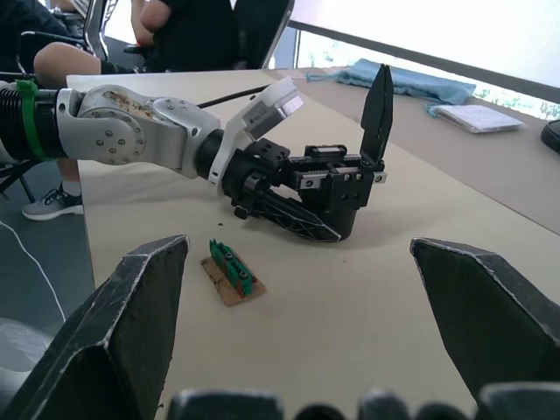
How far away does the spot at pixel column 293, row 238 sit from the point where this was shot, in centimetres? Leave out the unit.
28.5
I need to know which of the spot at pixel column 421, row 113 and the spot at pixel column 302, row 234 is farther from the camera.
spot at pixel column 421, row 113
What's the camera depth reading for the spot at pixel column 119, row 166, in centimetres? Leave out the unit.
35.7
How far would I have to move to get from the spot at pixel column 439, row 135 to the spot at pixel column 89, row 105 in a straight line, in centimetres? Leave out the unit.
47.5
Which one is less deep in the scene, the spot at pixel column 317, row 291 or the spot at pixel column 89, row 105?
spot at pixel column 317, row 291
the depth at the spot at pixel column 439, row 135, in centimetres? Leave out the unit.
53.3
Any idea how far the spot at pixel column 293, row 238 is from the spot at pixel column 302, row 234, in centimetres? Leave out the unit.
0.8
